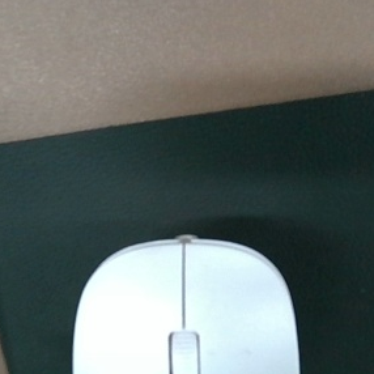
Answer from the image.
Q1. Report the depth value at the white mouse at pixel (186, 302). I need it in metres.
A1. 0.123

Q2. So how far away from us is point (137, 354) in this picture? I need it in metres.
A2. 0.124

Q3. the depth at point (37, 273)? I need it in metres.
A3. 0.175

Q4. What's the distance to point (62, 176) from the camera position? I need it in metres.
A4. 0.169

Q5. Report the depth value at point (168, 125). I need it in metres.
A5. 0.163

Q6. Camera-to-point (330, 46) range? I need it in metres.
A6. 0.155

